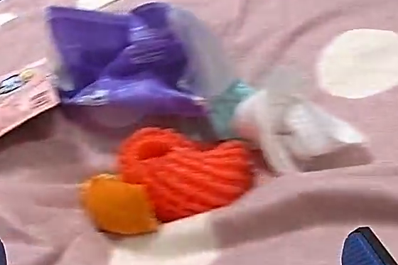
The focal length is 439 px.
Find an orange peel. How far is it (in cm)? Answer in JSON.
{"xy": [119, 204], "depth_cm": 23.6}
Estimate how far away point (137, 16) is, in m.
0.29
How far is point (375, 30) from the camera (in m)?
0.29
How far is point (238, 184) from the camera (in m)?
0.24
